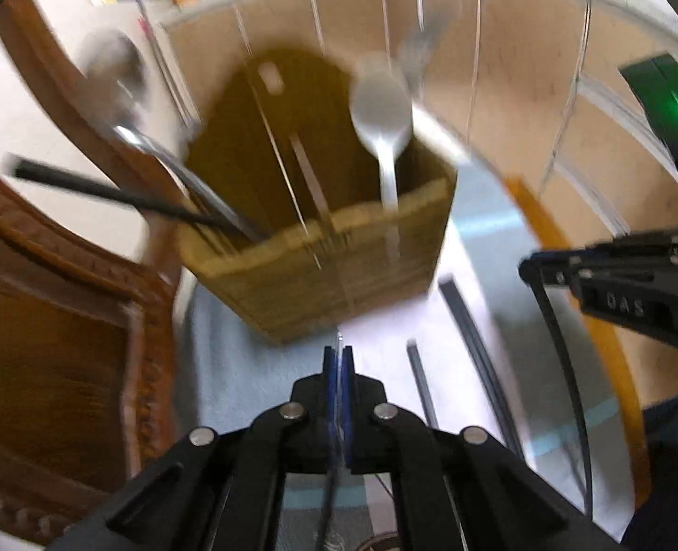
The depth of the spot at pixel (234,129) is 0.134 m.
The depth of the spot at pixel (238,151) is 0.146 m.
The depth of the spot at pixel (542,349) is 0.194 m.
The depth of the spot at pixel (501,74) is 0.610 m.
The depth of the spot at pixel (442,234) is 0.168 m.
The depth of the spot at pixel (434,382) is 0.204 m.
